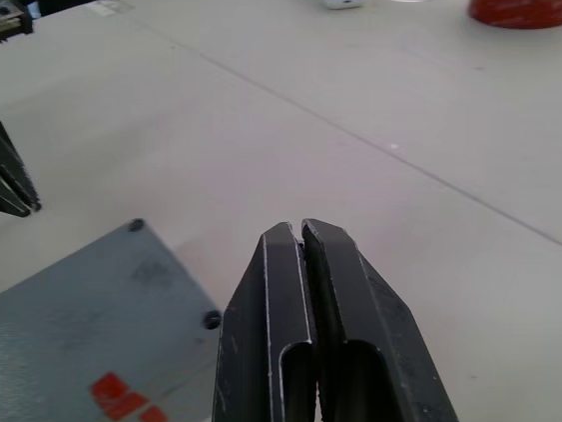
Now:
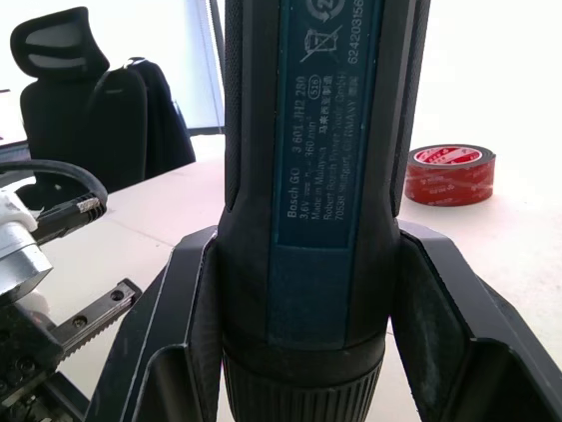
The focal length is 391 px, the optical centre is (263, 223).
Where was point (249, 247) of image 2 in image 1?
moved
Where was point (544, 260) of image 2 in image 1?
out of view
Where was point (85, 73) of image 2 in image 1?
out of view
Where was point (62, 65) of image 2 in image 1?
out of view
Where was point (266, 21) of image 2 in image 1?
out of view
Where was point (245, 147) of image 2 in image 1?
moved
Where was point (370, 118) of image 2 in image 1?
moved
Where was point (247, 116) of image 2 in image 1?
out of view
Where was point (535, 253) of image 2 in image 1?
out of view
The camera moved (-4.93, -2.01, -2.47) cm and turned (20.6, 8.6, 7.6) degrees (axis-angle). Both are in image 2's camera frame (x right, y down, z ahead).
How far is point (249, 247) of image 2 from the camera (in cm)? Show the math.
Match in image 1: it moved, so can't triangulate
Depth: about 7.3 cm
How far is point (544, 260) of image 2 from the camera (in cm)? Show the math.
Match in image 1: out of view, so can't triangulate
Depth: about 32.6 cm
